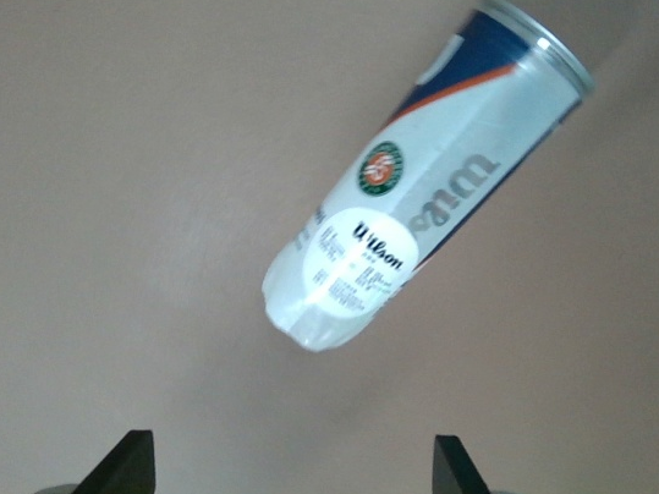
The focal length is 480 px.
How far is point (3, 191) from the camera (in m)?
0.36
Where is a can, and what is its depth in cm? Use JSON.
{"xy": [504, 82], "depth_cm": 22.0}
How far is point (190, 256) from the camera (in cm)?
36.3
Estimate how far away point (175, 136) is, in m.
0.33
